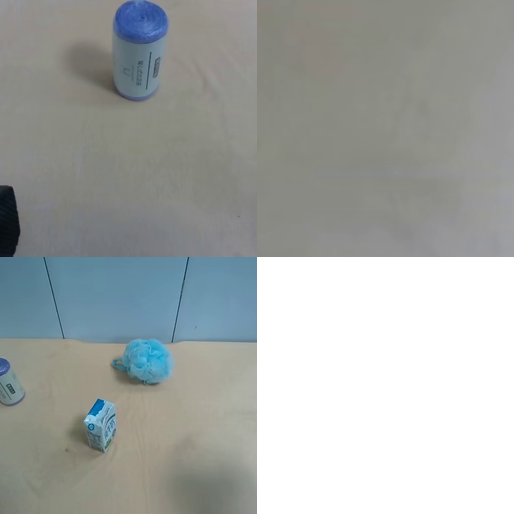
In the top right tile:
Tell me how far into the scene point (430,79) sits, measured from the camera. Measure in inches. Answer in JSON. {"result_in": 19.1}
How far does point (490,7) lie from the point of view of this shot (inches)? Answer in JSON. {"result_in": 21.2}
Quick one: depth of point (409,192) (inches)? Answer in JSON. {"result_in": 16.7}
